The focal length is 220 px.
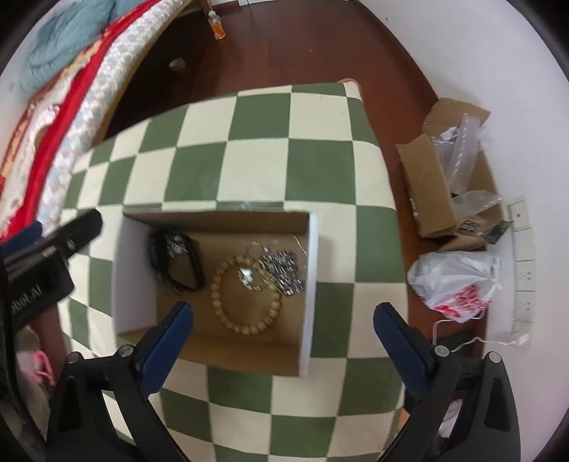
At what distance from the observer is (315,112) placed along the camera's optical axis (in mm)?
235

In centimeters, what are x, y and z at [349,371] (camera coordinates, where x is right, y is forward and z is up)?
(6.9, 19.0, -13.3)

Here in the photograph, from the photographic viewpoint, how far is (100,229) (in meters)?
0.104

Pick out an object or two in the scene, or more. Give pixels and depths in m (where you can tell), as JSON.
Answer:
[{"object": "open cardboard carton", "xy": [448, 185]}, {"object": "white plastic bag", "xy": [459, 281], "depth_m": 0.440}, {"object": "wooden bead bracelet", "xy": [245, 295]}, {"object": "black band", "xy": [178, 259]}, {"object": "shallow cardboard box", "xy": [313, 256], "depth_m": 0.142}]

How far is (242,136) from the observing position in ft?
0.782

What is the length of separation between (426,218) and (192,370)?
62.4 centimetres

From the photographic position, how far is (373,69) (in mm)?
744

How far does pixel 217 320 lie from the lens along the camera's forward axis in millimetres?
209

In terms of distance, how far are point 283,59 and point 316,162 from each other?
967 millimetres

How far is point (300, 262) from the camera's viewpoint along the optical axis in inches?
8.15

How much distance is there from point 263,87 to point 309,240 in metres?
0.905

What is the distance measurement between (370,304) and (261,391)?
0.482 feet

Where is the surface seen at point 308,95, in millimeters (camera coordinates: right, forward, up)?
(34, 240, 192)

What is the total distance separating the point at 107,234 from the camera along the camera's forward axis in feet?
0.785

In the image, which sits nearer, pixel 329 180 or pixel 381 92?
pixel 329 180

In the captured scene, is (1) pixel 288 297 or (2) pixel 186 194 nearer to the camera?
(1) pixel 288 297

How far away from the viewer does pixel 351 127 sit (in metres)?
0.228

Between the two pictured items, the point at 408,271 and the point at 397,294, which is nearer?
the point at 397,294
